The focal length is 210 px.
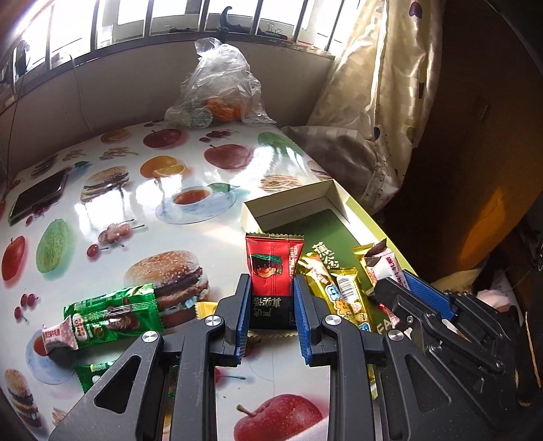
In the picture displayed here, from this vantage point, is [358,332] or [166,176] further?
[166,176]

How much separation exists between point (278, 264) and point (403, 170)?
2.066ft

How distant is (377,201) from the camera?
0.571 metres

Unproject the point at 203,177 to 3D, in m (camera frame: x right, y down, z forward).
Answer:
(-0.100, -0.076, 0.297)

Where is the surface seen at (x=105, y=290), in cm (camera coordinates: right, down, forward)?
(-17.4, 6.7, 16.3)

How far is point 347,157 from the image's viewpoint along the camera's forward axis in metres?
0.567

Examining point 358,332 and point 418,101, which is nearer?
point 358,332

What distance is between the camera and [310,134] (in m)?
0.588

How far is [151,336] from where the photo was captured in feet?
0.209

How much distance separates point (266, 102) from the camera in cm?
55.8

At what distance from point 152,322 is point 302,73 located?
714 millimetres

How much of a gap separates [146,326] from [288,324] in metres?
0.132

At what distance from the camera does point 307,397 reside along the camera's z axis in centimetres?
14.3

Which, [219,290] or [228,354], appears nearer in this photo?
[228,354]

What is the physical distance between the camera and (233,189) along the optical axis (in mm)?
291

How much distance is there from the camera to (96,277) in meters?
0.168

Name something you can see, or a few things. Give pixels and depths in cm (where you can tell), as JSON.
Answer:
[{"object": "red snack packet", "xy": [273, 271], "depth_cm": 11.9}, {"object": "small white candy", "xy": [61, 334]}, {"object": "open cardboard box", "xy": [251, 214]}, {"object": "counter", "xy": [136, 204], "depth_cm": 24.1}]

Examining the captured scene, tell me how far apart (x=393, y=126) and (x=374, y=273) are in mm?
558
